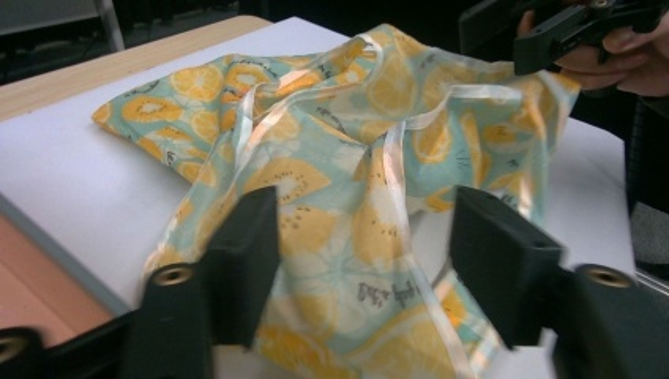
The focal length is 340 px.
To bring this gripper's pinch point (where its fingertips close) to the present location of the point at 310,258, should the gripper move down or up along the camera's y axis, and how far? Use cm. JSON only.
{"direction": "down", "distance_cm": 2.3}

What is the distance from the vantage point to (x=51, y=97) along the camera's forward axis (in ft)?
1.112

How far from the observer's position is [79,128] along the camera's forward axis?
0.978 ft

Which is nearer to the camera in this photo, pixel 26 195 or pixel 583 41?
pixel 583 41

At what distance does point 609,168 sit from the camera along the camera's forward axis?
1.234ft

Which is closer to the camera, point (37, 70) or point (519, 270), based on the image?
point (519, 270)

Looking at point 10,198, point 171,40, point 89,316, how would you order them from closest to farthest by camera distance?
point 89,316, point 10,198, point 171,40

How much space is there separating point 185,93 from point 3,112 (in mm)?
156

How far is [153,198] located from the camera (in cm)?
25.6

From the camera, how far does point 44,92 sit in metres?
0.344

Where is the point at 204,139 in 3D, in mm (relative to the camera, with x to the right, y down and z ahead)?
(-116, -45, 304)

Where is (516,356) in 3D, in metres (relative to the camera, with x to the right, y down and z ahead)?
(0.112, 0.102, 0.209)

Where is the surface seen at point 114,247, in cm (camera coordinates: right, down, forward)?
(-14.4, 3.7, 22.2)

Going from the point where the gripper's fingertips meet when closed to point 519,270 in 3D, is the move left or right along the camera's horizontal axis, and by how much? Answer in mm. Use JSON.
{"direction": "right", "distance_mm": 26}

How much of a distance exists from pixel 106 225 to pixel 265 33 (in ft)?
1.224

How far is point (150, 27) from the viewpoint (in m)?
2.068

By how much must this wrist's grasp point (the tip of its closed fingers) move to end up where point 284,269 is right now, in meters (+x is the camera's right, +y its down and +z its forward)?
(-0.031, 0.027, 0.036)

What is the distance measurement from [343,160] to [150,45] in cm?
40.8

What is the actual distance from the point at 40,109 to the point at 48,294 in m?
0.206

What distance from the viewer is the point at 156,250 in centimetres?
20.7

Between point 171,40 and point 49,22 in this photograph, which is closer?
point 171,40

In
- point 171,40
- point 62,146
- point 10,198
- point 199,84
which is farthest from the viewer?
point 171,40

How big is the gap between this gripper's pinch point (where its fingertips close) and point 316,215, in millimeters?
57

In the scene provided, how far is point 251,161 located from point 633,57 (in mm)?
276

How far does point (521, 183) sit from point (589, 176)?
202 mm

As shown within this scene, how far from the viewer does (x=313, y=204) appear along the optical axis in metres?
0.172

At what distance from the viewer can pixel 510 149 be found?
0.735ft
